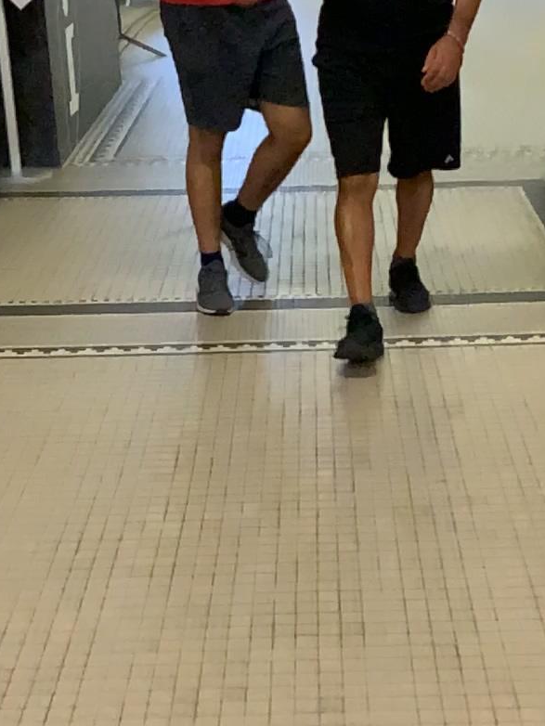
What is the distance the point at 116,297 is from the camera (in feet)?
16.1

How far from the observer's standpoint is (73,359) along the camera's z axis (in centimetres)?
436

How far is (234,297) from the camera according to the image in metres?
4.85

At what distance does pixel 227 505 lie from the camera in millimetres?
3363

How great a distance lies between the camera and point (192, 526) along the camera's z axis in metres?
3.27

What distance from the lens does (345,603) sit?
2.93 meters

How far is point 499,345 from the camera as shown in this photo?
433 cm

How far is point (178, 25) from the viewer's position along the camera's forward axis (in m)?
4.59
